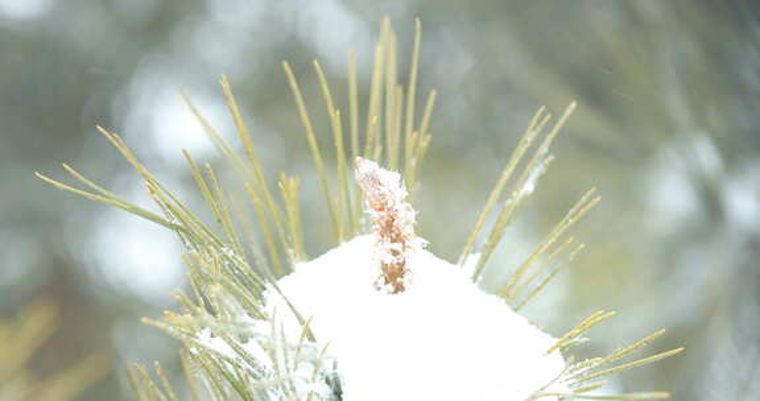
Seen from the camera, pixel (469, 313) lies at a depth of 0.323 metres.
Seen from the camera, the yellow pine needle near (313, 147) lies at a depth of 0.336 metres.
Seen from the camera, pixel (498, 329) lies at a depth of 0.321 metres.
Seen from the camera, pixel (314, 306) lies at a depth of 0.324 metres.
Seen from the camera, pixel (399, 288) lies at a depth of 0.327 metres.
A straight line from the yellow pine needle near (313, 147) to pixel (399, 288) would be 0.051 metres long.
